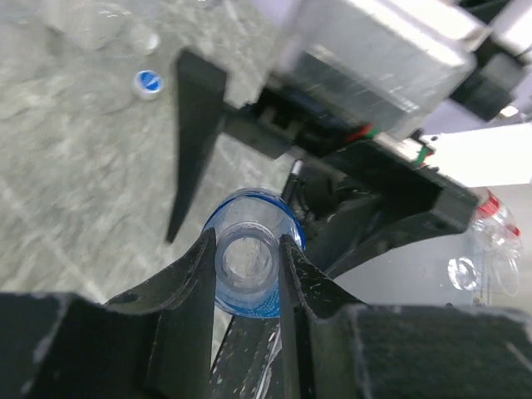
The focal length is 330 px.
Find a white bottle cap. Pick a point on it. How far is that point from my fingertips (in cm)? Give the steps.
Where the fingertips would meet: at (251, 240), depth ~ 14.9 cm
White bottle cap: at (148, 82), depth ~ 37.6 cm
Forward = object depth - fingertip depth = 37.6 - 14.9 = 22.7 cm
Right of the fingertips ~ -13.0 cm
Down from the fingertips ~ -15.6 cm
Straight-line distance = sqrt(forward**2 + right**2 + down**2) = sqrt(22.7**2 + (-13.0)**2 + (-15.6)**2) = 30.5 cm
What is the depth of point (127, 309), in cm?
3.3
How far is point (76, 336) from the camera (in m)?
0.03
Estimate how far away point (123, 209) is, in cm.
34.1
